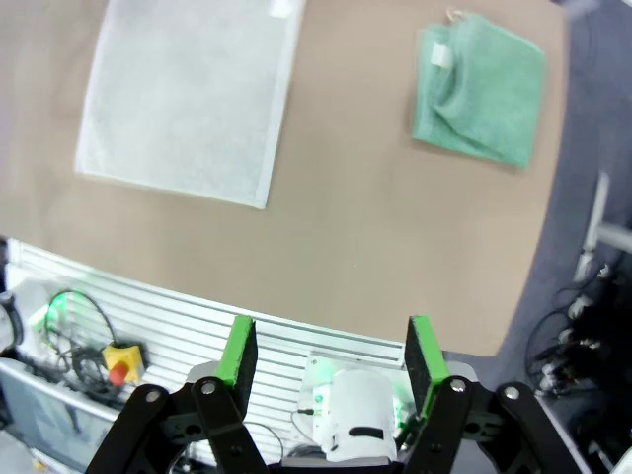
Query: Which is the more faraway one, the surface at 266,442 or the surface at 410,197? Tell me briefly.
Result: The surface at 266,442, I'd say.
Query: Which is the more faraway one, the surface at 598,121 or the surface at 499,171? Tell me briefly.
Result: The surface at 598,121, I'd say.
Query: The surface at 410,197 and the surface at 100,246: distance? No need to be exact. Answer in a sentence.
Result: That's roughly 50 cm.
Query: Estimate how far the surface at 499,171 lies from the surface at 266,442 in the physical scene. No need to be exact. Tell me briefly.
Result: About 75 cm, straight-line.
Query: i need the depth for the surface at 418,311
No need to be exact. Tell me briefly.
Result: 52 cm or so.
